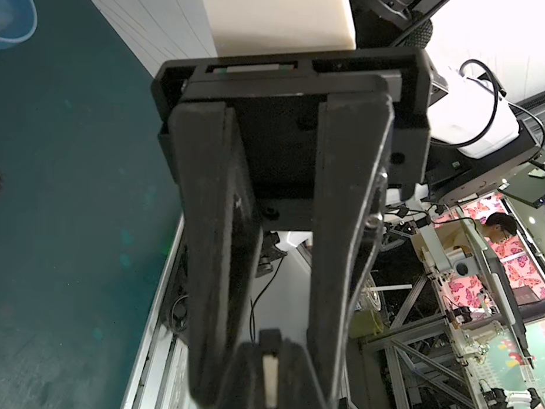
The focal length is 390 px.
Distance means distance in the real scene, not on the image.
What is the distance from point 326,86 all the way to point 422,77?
3.3cm

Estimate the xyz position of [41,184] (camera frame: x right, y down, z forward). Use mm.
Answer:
(-239, -22, 412)

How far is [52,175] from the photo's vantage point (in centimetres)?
42.7

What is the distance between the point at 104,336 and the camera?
1.388ft

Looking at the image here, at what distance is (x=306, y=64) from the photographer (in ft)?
0.404

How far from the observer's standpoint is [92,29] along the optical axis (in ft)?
1.896

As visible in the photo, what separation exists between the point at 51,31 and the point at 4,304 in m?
0.338

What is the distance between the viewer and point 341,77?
11.7cm

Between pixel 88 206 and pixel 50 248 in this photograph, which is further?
pixel 88 206

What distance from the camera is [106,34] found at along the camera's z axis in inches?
23.77

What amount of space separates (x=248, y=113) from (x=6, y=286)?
1.075 ft

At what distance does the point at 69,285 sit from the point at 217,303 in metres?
0.347

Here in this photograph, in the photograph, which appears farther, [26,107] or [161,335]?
[161,335]

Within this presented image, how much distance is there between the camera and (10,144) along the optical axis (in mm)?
395

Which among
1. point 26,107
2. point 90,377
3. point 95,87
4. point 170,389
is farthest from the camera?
point 95,87

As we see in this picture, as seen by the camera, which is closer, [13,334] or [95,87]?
[13,334]

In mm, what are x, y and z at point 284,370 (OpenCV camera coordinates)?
(3, 32, 90)

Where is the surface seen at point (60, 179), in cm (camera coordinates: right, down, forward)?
(-23.2, -2.8, 43.3)

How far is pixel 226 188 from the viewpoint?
0.119 metres

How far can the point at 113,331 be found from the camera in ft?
1.422

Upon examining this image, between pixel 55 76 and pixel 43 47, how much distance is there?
0.038m

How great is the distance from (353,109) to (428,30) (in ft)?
0.357

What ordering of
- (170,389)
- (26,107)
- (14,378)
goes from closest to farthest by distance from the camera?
(14,378)
(26,107)
(170,389)
